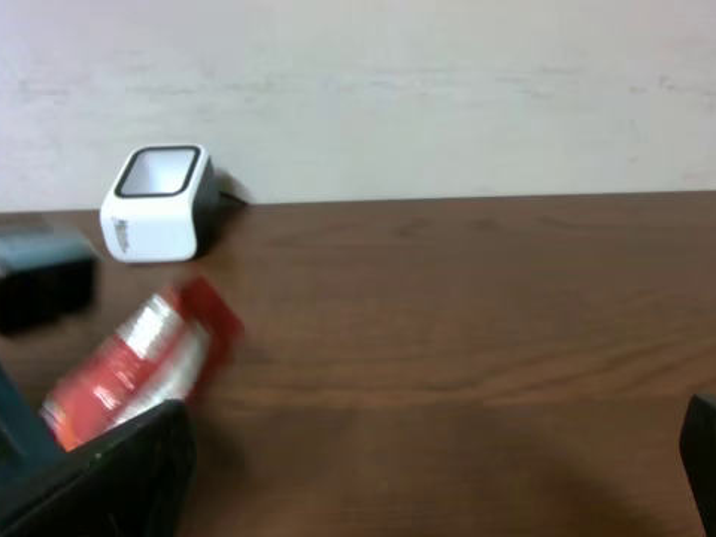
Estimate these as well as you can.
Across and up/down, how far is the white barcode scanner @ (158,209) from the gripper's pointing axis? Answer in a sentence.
Move the gripper 10.2 inches to the left and 2.7 inches down.
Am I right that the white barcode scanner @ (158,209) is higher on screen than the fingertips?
Yes.
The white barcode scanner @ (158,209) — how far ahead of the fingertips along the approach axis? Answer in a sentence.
Counting only the direction the gripper points, the white barcode scanner @ (158,209) is ahead of the jaw tips by 14.2 inches.
